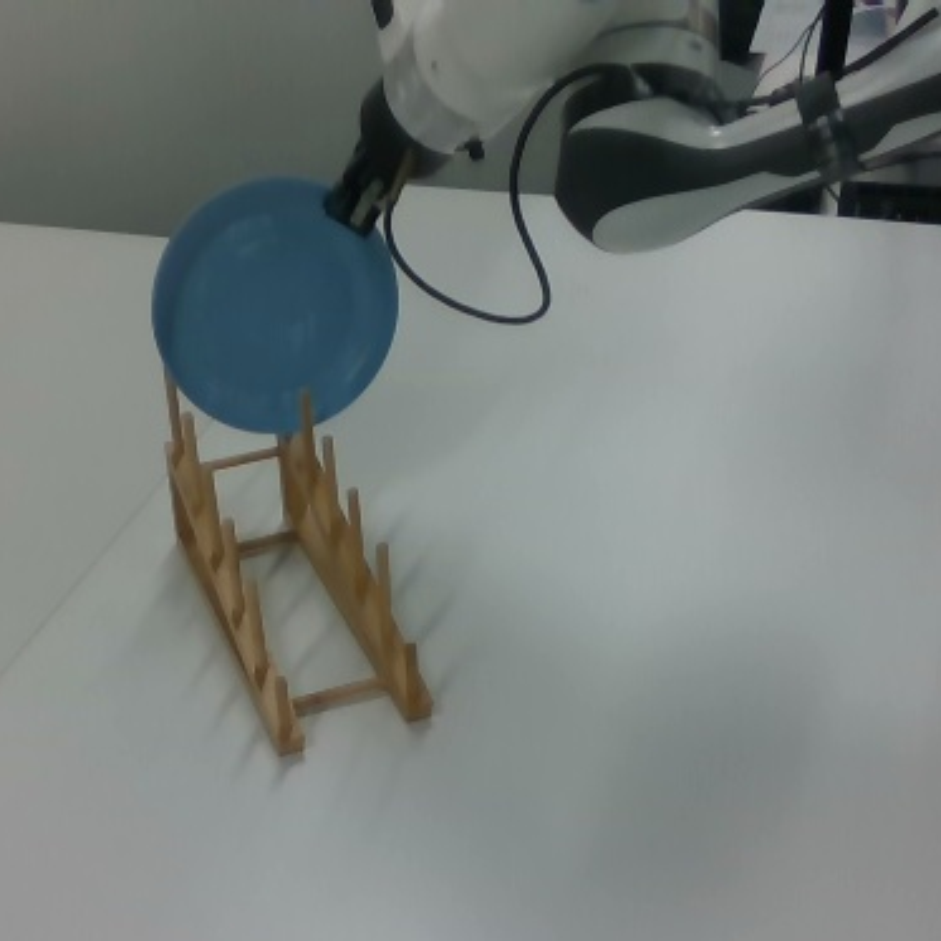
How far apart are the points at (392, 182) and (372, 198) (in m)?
0.020
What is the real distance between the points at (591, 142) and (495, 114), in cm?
7.8
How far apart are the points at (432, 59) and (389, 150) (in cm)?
9.7
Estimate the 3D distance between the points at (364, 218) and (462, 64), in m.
0.178
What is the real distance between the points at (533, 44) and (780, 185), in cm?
16.8
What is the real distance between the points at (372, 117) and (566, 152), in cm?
16.1
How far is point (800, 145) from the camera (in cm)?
87.4
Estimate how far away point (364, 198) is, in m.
1.085
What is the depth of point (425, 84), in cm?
96.4
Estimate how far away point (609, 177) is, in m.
0.908
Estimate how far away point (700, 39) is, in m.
0.924
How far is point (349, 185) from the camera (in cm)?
113.0
